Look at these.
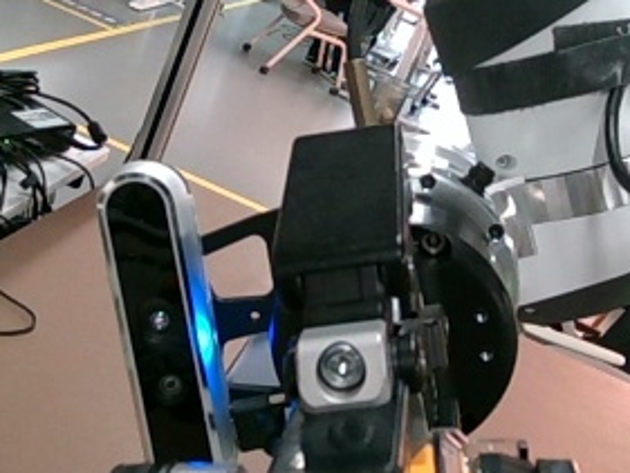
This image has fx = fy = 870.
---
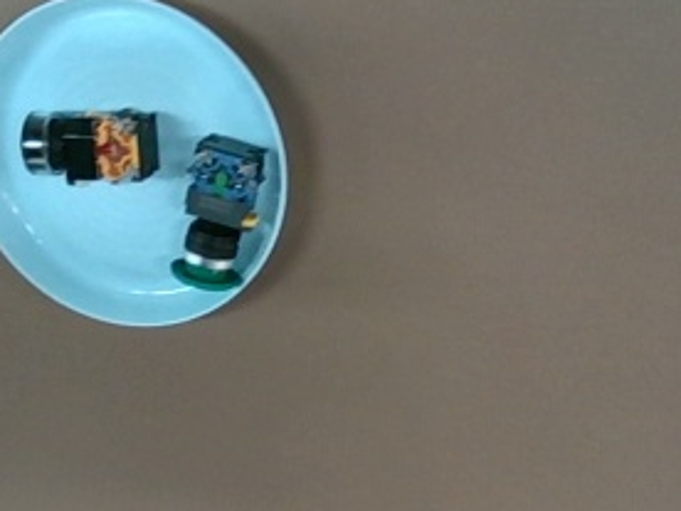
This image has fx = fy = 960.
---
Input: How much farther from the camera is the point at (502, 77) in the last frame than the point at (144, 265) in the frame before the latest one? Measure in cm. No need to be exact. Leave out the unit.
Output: 25
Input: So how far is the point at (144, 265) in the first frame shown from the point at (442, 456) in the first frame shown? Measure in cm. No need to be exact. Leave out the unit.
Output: 11
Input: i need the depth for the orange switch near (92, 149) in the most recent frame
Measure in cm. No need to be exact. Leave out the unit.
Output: 51
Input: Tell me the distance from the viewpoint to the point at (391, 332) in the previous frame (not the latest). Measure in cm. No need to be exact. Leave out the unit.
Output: 17
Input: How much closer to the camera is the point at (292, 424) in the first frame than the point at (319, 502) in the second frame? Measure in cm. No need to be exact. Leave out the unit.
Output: 43
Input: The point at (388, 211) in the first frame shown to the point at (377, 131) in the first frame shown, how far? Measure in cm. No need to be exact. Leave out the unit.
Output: 4
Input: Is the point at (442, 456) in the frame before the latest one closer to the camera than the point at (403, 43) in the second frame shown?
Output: Yes.
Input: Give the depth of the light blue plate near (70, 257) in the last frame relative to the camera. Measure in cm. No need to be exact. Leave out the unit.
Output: 56
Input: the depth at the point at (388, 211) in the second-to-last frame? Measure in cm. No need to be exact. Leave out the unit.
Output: 19
